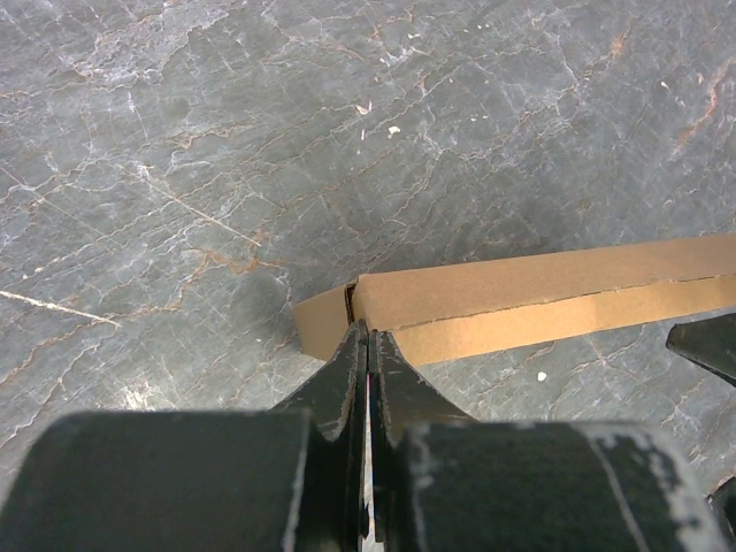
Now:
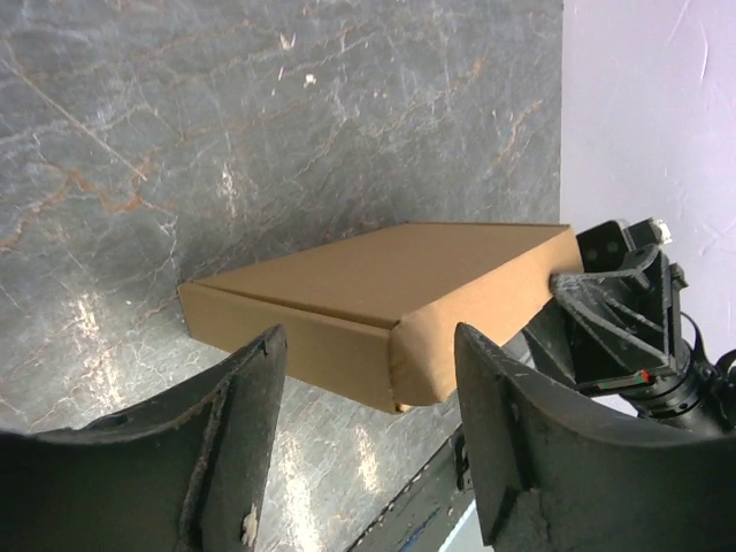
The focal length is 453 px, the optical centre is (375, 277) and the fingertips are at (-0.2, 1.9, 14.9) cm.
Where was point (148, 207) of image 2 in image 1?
[265, 265]
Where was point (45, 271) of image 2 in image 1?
[198, 321]
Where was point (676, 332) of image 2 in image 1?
out of view
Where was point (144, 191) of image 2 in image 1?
[259, 254]
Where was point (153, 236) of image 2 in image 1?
[271, 287]
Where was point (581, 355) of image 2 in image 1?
out of view
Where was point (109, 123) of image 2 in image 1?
[229, 212]
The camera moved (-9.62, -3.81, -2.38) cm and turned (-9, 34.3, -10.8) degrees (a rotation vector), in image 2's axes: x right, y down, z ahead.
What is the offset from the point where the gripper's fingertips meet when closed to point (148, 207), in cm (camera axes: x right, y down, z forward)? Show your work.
In image 1: (265, 265)
Lens distortion: small
Corrected for the turn = (265, 265) rotated by (9, -34.3, 10.8) degrees = (-119, 103)
Shift in x = -119 - 148 = -267 px
Pixels from centre = -119 - 375 = -494 px
Depth = (focal length × move right - pixels from centre × move ahead) / shift = (453 × (-9.62) - (-494) × (-2.38)) / (-267) = (-4357.86 - 1175.72) / (-267) = -5533.58 / (-267) = 20.7 cm
Right of the camera = (x - centre x) × depth / focal length = (148 - 375) × 20.7 / 453 = -10.4 cm
Down from the camera = (y - centre y) × depth / focal length = (207 - 277) × 20.7 / 453 = -3.2 cm
Offset = (right, down, depth) - fingertips = (-10.4, -3.2, 20.7) - (-0.2, 1.9, 14.9) = (-10.2, -5.1, 5.8) cm
Is that point where the fingertips would close? no
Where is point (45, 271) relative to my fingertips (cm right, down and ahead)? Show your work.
In image 1: (198, 321)
Lens distortion: small
Corrected for the turn = (198, 321) rotated by (9, -34.3, 10.8) degrees = (-290, 158)
Shift in x = -290 - 45 = -335 px
Pixels from centre = -290 - 375 = -665 px
Depth = (focal length × move right - pixels from centre × move ahead) / shift = (453 × (-9.62) - (-665) × (-2.38)) / (-335) = (-4357.86 - 1582.7) / (-335) = -5940.56 / (-335) = 17.7 cm
Right of the camera ≈ -13.1 cm
Down from the camera ≈ -0.2 cm
Offset = (right, down, depth) - fingertips = (-13.1, -0.2, 17.7) - (-0.2, 1.9, 14.9) = (-12.9, -2.1, 2.8) cm
Is that point where the fingertips would close? no
